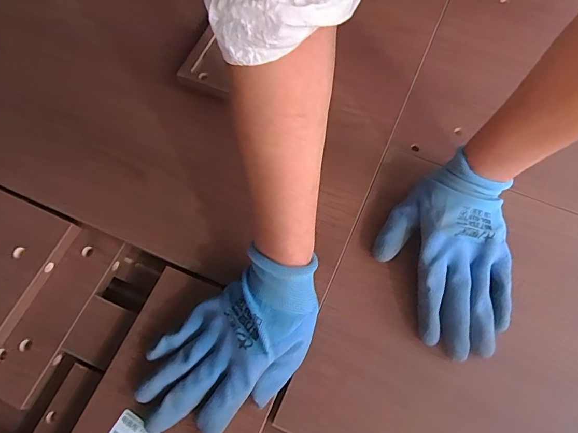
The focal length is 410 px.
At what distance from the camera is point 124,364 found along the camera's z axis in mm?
383

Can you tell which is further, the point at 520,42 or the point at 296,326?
the point at 520,42

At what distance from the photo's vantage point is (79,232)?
0.46 meters

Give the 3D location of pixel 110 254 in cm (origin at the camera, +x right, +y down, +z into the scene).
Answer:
(-19.8, 4.2, 45.4)

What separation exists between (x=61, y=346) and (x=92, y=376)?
44 mm

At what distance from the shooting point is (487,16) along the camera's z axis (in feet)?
1.79

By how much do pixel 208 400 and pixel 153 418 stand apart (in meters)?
0.05

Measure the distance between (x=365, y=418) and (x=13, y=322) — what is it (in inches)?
14.34

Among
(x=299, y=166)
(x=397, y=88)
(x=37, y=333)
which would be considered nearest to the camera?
(x=299, y=166)

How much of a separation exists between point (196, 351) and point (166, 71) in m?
0.35

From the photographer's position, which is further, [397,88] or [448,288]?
[397,88]

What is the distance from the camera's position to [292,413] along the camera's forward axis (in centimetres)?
37.1

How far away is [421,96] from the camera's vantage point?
0.49 metres

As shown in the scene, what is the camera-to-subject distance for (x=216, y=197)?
445 millimetres

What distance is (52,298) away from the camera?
43.3 centimetres

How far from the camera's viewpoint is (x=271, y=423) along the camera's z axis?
36.5 cm

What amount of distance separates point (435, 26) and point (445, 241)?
12.75 inches

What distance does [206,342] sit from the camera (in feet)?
1.20

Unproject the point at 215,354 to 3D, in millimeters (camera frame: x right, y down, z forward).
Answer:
(-64, 121, 358)

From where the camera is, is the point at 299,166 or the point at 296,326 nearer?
the point at 299,166

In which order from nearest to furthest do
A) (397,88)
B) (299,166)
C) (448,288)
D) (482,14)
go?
(299,166), (448,288), (397,88), (482,14)

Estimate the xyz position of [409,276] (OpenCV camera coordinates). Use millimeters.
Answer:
(120, 60, 402)

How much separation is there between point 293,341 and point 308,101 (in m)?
0.20
